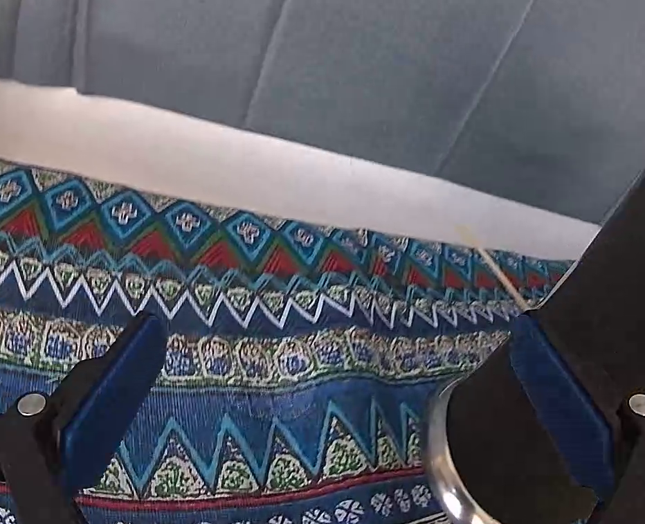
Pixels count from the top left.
Q: Guess how far pixel 14,328 is from the lens. Answer in meters. Leave out the unit.
A: 0.147
Q: From the camera's point of view, which is nearer: pixel 515,385 or pixel 86,158?
A: pixel 515,385
Q: How far apart are pixel 578,212 and pixel 86,158 in real space, point to point in meters? Leave out the unit.
A: 0.590
Q: depth of pixel 300,195
Answer in meters. Leave out the unit.
A: 0.390
Q: What is the distance between the camera and pixel 457,442 in meters? Leave out the unit.
A: 0.180
Q: depth check: pixel 541,284 beyond pixel 578,212?
A: no
Q: In the actual world, pixel 300,195 is how far from pixel 14,328 in meters? Leave out the unit.
A: 0.283
